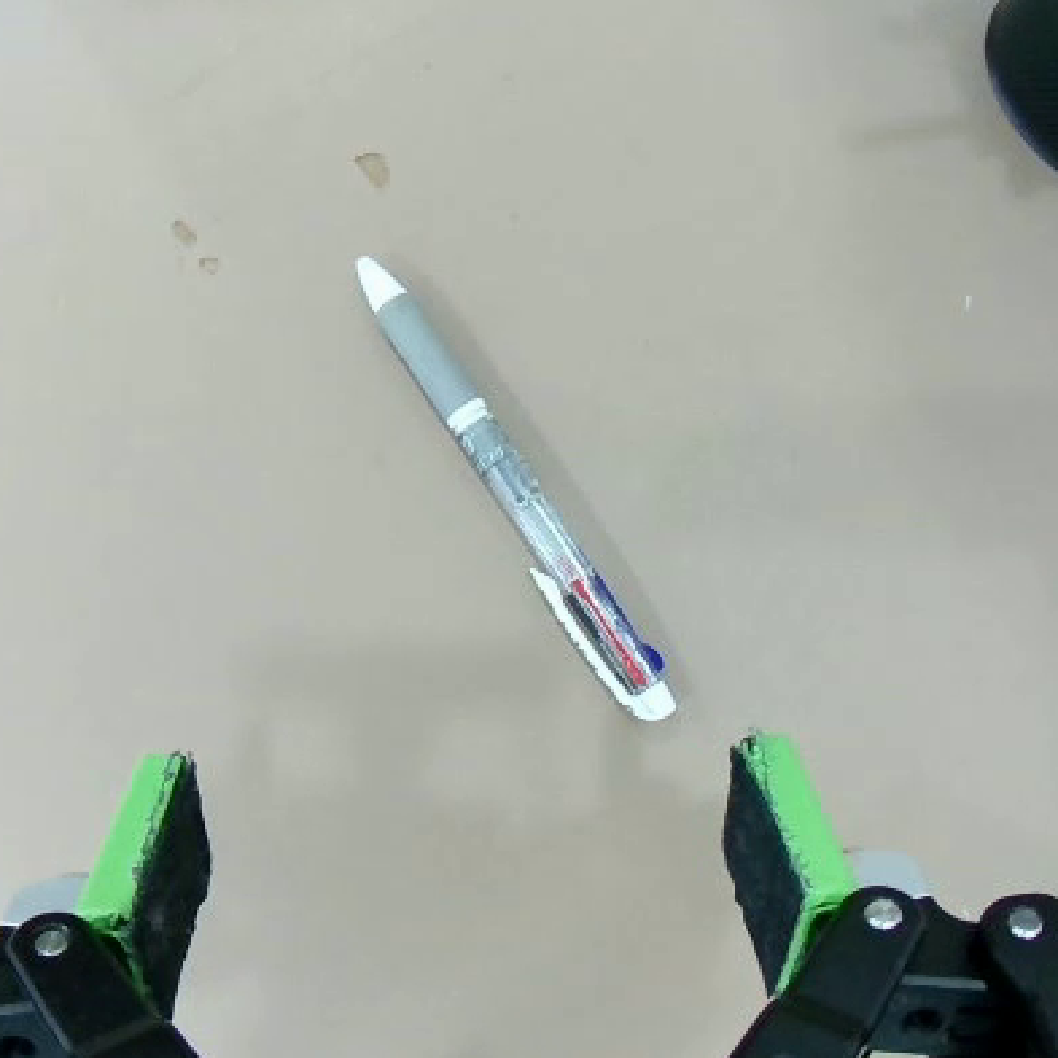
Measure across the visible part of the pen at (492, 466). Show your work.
Physical span: about 13.9 cm
Endpoints: (356, 268), (663, 716)
Apparent span = sqrt((663 - 356)^2 + (716 - 268)^2) = 543 px
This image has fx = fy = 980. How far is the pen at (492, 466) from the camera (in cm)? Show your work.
Depth = focal length * physical span / apparent span = 980 * 13.9 / 543 = 25.1 cm
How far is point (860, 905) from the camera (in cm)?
9.9
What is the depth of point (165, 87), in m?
0.274
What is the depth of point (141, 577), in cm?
25.8
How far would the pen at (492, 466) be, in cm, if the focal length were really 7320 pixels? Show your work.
Depth = focal length * physical span / apparent span = 7320 * 13.9 / 543 = 187.4 cm
